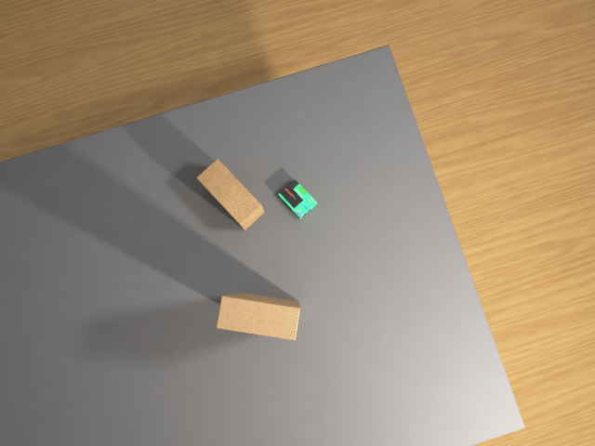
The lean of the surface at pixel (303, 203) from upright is 90°.
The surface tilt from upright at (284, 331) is 90°.
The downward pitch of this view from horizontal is 83°.
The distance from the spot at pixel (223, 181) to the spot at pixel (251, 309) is 0.257 m.
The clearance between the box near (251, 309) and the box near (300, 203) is 0.134 m.
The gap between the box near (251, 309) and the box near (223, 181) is 0.103 m.
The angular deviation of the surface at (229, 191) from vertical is 90°.
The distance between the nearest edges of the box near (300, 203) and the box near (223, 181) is 0.035 m.
